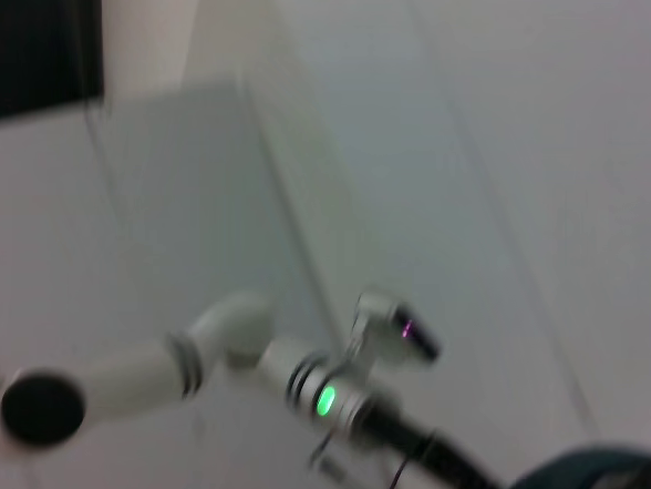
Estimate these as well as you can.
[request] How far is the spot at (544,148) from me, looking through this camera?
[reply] Roughly 694 mm.
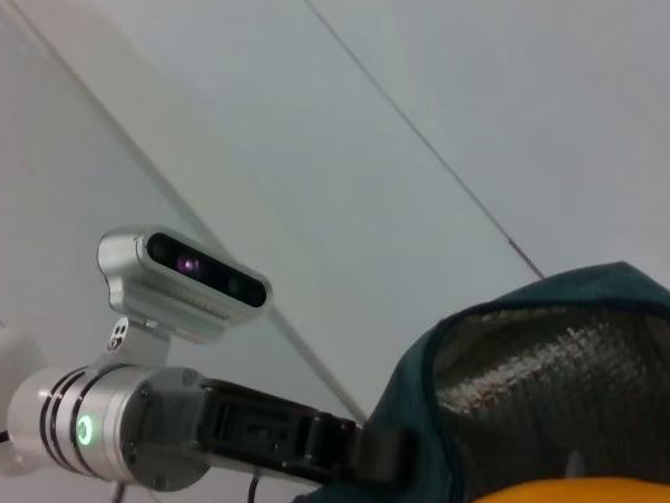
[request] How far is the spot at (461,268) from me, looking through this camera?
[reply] Roughly 700 mm.
